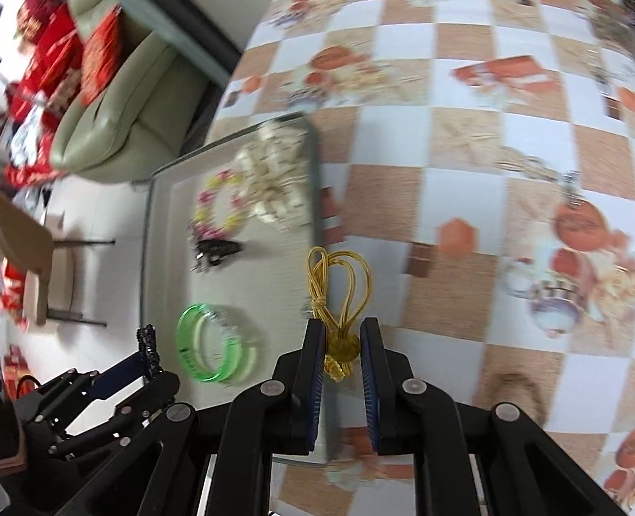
distance from camera to pixel (81, 273) = 158 cm
nearer the camera, the sunflower charm located at (343, 348) or the checkered tablecloth located at (473, 120) = the sunflower charm
depth of pixel (405, 29) = 26 cm
nearest pick (pixel (161, 100), pixel (312, 45)) = pixel (312, 45)
